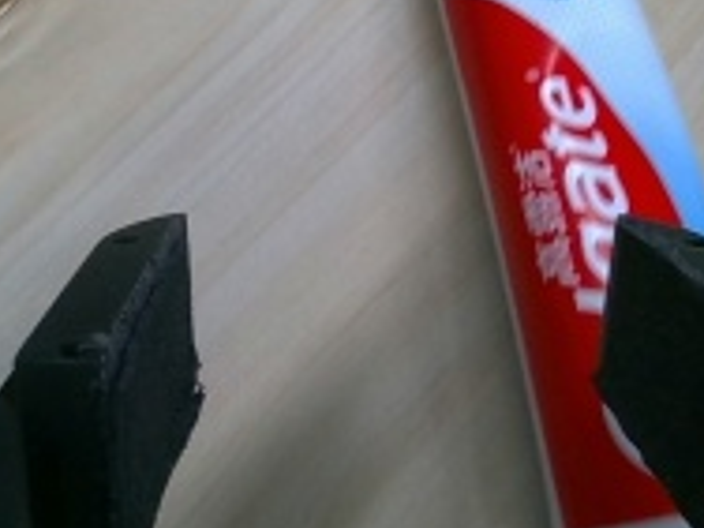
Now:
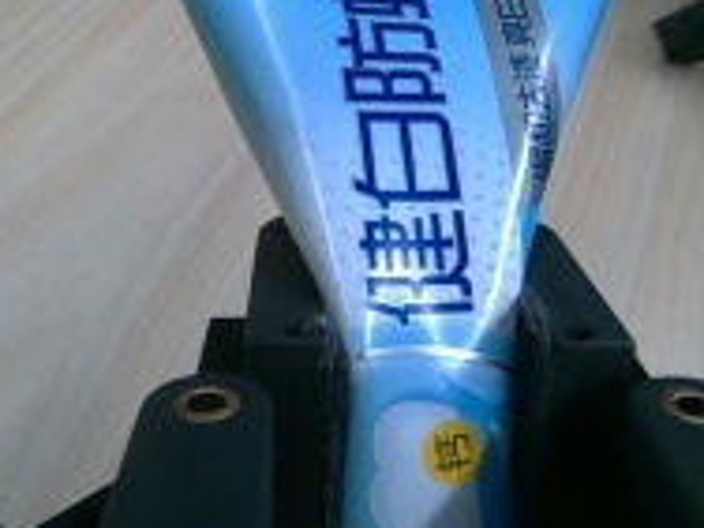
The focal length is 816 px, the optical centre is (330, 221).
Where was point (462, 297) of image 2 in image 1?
moved
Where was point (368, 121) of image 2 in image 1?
moved
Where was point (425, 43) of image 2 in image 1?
moved
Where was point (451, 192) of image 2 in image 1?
moved
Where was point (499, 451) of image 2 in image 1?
moved
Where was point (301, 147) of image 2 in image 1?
moved
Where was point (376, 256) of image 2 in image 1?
moved
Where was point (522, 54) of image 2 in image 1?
moved
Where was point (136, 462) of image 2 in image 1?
on the gripper
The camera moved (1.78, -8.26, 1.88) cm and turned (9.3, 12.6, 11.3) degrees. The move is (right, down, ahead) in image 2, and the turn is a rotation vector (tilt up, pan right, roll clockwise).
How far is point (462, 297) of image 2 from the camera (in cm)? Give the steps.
Match in image 1: it moved, so can't triangulate
Depth ≈ 8.3 cm
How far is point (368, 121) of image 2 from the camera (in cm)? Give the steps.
Match in image 1: it moved, so can't triangulate
Depth ≈ 8.6 cm
